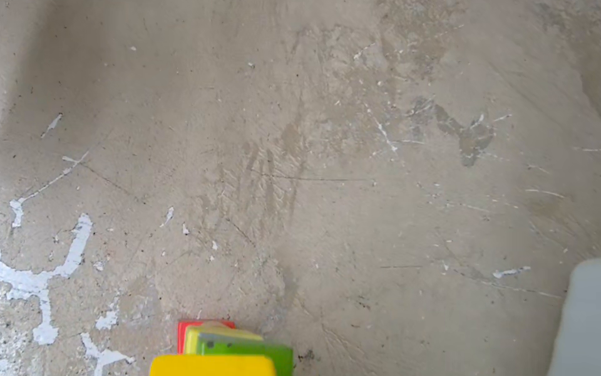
The distance between the lens and pixel (441, 294) is 0.285 m.
distance from pixel (283, 314) to pixel (188, 205) is roughly 0.083 m
As for pixel (54, 264) and pixel (580, 56), the farther away is pixel (580, 56).
distance from pixel (54, 264) to pixel (441, 294) is roughly 0.235 m
